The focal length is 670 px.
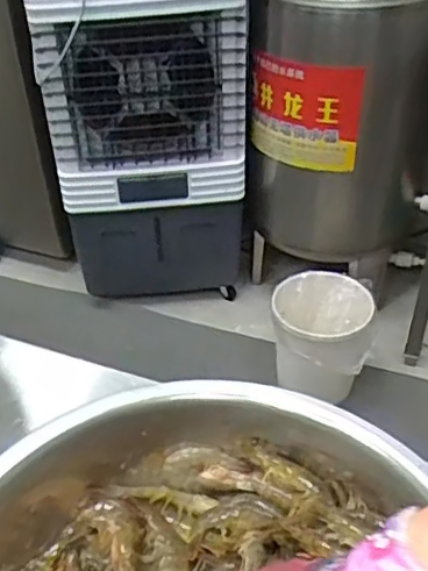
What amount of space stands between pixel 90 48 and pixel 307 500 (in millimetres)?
1253

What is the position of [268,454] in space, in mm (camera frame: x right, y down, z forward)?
(44, 137, 544)

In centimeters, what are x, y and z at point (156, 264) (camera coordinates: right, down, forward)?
(-15.9, -5.7, 184.4)

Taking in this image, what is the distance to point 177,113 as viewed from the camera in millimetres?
1605

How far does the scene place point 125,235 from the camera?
5.797 feet

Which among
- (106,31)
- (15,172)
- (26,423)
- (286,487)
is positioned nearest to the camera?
(286,487)

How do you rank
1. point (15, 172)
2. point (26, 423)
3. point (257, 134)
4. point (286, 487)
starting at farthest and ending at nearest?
point (15, 172) → point (257, 134) → point (26, 423) → point (286, 487)

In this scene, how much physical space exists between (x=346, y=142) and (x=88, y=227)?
67.3 centimetres

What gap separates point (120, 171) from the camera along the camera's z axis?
5.461 feet

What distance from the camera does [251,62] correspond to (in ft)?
5.222

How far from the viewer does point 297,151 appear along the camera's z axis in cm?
160.1

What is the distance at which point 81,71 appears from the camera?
151.7cm

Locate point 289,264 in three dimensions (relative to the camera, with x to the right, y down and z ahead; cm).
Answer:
(21.8, -6.0, 197.6)

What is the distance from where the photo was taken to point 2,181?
1942mm

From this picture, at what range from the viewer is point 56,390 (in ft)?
2.260

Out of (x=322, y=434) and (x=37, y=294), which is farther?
(x=37, y=294)

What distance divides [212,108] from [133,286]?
1.818ft

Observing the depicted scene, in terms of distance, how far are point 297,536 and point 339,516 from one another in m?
0.034

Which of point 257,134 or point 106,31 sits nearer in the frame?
point 106,31

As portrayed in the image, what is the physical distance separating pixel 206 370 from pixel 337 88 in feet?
2.903

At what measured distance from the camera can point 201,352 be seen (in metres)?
1.932

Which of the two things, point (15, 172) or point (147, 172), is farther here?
point (15, 172)

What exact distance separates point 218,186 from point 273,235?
0.205 meters
